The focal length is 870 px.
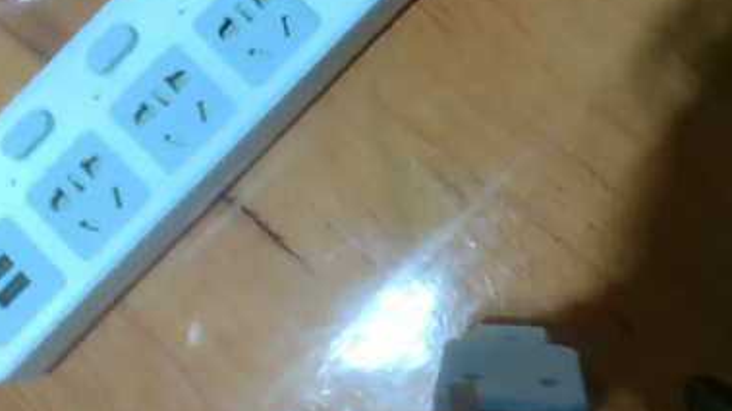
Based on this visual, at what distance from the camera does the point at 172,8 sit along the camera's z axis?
31.3 cm

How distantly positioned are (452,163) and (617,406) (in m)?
0.106

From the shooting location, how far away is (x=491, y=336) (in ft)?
0.937

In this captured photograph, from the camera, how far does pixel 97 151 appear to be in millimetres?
314

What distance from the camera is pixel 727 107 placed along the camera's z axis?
12.18 inches

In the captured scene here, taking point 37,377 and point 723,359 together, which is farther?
point 37,377

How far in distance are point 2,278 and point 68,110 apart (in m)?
0.063

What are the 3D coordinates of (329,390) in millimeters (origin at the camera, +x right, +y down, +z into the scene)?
(-13, 69, 326)

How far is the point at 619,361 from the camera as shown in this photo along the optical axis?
0.308 m

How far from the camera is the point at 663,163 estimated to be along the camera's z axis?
0.312 meters

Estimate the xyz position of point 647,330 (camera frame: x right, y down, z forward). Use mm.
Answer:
(101, 45, 308)

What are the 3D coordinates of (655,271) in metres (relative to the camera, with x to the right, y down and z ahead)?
(0.105, 0.024, 0.309)

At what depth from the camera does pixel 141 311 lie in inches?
13.40

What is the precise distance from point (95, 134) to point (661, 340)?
8.39 inches

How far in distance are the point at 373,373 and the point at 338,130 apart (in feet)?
0.302

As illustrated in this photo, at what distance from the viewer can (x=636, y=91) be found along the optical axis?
0.315 m

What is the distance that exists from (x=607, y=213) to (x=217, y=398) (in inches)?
6.31

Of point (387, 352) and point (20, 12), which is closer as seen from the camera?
point (387, 352)

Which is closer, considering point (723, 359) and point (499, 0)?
point (723, 359)

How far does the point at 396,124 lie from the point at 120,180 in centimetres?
10.1

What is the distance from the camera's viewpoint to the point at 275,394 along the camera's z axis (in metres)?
0.329

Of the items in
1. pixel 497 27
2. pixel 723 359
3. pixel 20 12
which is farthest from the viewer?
pixel 20 12

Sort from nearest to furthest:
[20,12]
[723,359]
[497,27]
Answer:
[723,359], [497,27], [20,12]
